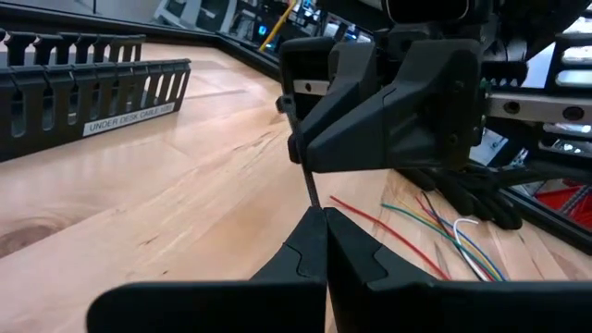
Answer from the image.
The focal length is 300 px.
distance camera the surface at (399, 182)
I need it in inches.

The surface at (399, 182) sits about 14.1 in away.

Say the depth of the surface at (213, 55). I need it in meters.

Roughly 0.495 m.

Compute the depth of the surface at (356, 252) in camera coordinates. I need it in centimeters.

Somewhere near 7.0 cm.

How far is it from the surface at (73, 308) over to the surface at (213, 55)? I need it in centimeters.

About 45.9 cm.

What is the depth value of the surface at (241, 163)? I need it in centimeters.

Somewhere near 24.4 cm.

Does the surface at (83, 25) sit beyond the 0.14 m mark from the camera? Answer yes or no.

yes

